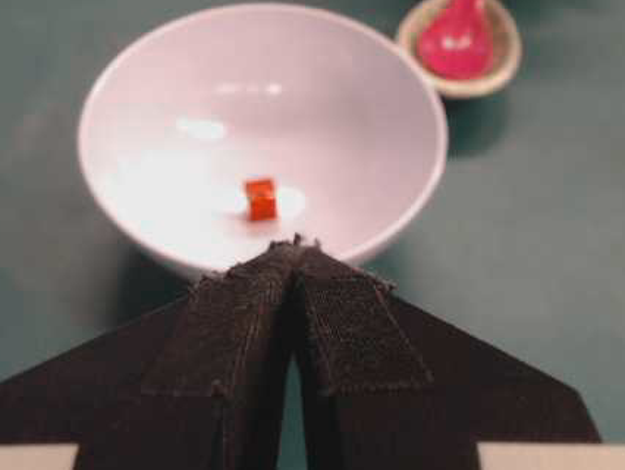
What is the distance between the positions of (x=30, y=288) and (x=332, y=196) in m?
0.123

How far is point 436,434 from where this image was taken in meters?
0.078

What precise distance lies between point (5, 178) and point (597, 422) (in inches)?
9.89

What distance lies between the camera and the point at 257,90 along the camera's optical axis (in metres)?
0.390

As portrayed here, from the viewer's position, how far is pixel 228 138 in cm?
39.0

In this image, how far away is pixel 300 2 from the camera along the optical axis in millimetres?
457

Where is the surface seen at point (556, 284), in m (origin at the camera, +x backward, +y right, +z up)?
(-0.364, 0.095, -0.019)

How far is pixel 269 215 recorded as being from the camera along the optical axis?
14.44 inches

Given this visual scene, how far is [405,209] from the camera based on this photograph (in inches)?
12.48

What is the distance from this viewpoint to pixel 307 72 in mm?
384

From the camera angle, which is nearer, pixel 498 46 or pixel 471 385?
pixel 471 385

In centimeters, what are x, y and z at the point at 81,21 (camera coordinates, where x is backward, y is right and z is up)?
(-44.3, -11.0, 10.2)

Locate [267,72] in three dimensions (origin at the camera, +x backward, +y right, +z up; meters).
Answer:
(-0.387, -0.019, 0.067)

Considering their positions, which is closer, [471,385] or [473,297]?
[471,385]

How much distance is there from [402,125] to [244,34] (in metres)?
0.077

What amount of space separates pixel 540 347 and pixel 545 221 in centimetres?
5.9

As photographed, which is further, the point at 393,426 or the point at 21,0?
the point at 21,0

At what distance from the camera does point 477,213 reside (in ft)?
1.258

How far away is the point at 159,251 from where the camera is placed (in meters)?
0.296

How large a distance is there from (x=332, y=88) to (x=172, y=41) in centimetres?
6.7

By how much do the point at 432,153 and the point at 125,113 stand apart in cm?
11.7
